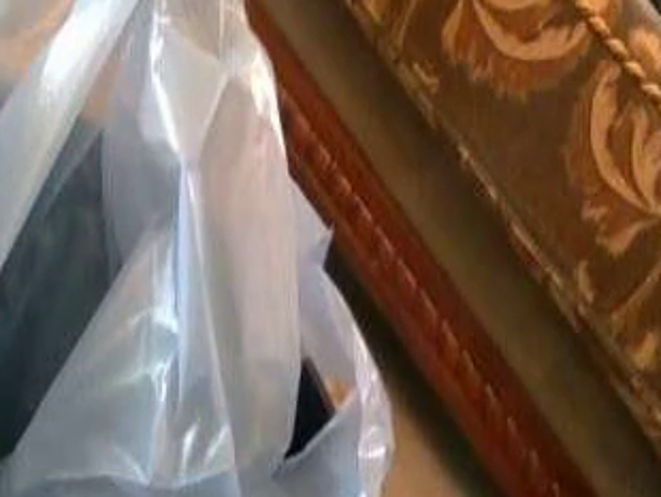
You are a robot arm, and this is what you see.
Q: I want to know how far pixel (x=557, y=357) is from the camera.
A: About 835 mm from the camera.
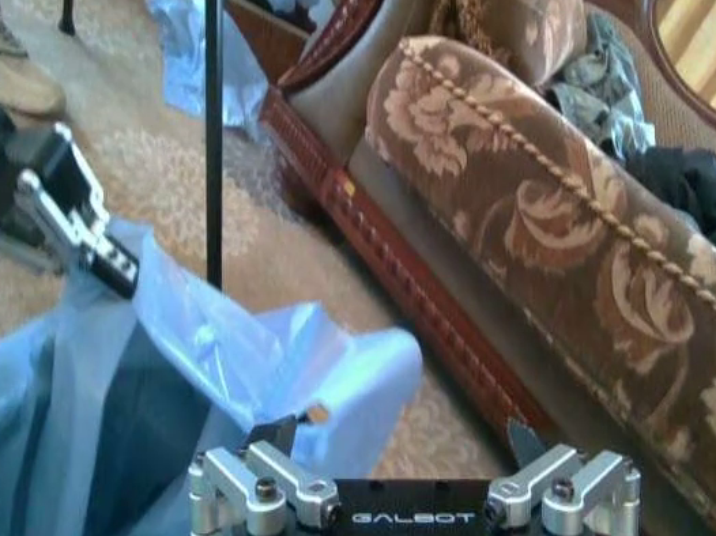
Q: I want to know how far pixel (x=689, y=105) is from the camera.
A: About 1360 mm from the camera.
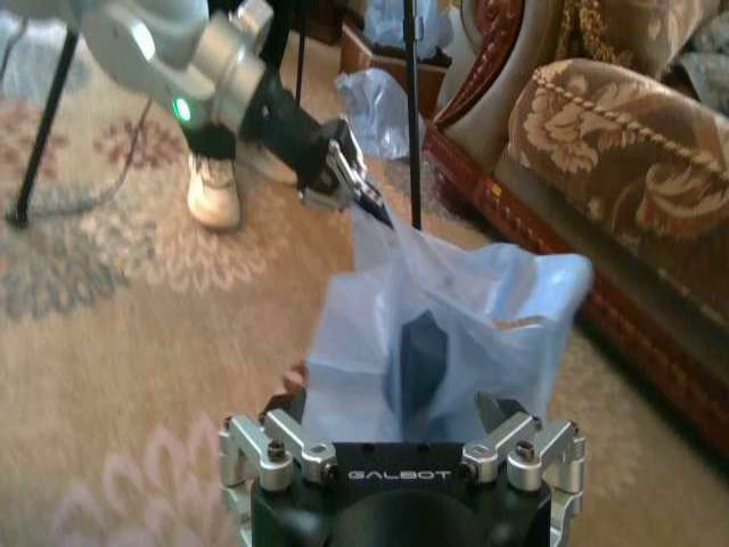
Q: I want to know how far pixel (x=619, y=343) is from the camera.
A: About 875 mm from the camera.
